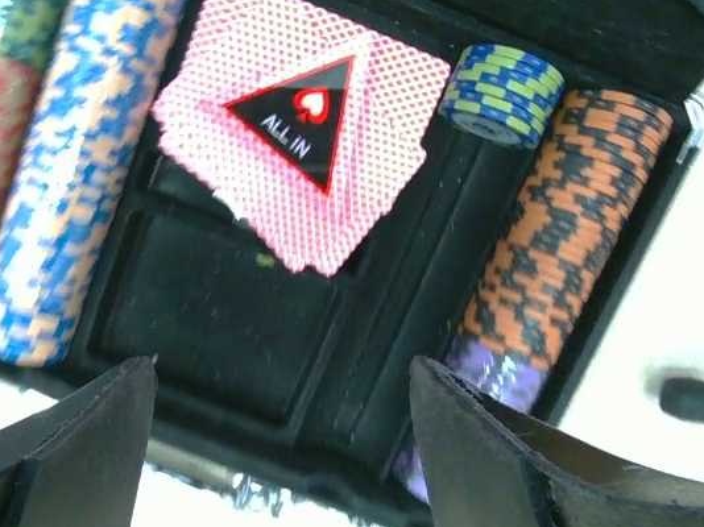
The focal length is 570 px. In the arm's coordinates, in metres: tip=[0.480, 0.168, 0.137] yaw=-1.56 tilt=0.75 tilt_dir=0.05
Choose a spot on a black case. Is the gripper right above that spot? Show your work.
Black case: at (288, 348)
Spot straight below the gripper: (288, 343)
Gap right in the image ≈ -0.001 m
Gap up in the image ≈ -0.002 m
Image right, in the arm's axes = (cos(yaw), sin(yaw)) = (cos(-1.56), sin(-1.56)) = (0.011, -1.000)
Image up, in the arm's axes = (-sin(yaw), cos(yaw)) = (1.000, 0.011)
Move = gap right · image right + gap up · image up = -0.001 · (0.011, -1.000) + (-0.002) · (1.000, 0.011) = (-0.002, 0.001) m
Goal = tip + move = (0.480, 0.168) + (-0.002, 0.001) = (0.478, 0.169) m
Length of the move = √((-0.002)² + 0.001²) = 0.002 m
Lined up (within 0.02 m)? 0.002 < 0.02, so yes
